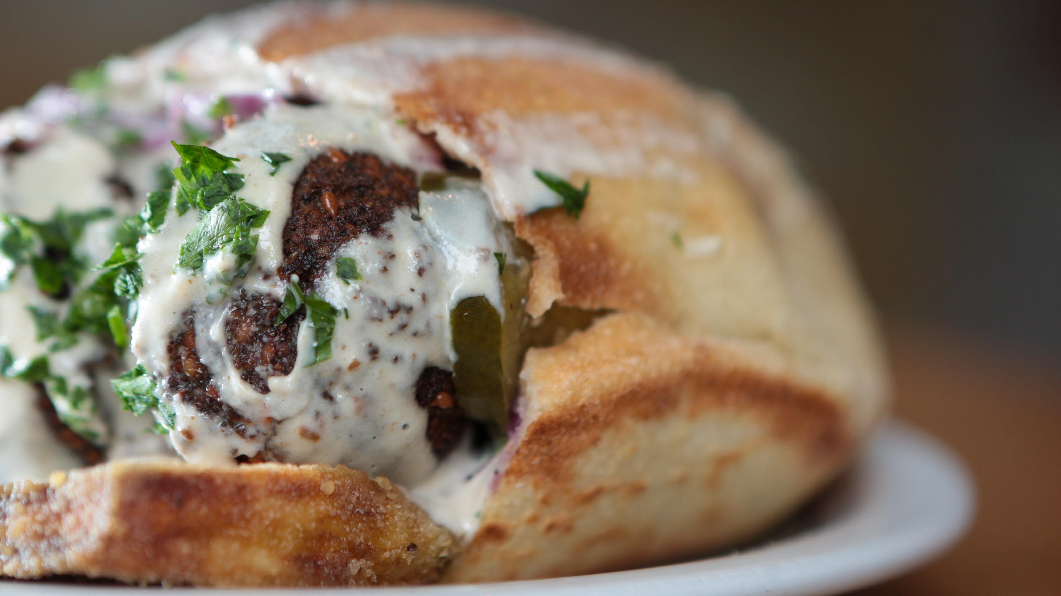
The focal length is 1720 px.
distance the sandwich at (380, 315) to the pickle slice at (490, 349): 1.6 centimetres.
